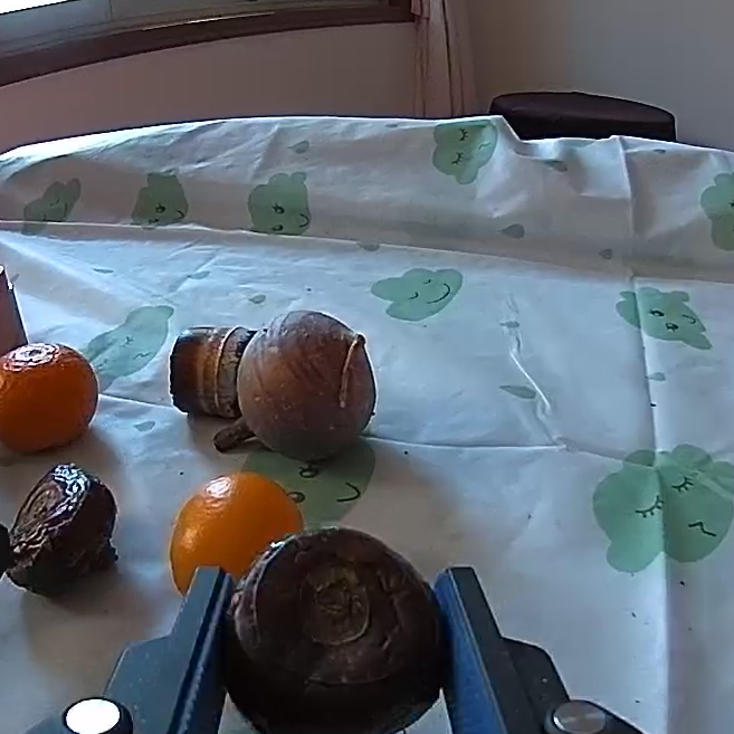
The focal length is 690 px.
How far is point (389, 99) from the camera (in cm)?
216.4
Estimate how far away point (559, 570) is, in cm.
18.1
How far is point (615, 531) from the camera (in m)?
0.19
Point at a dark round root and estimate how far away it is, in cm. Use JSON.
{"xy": [332, 648], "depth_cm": 9.9}
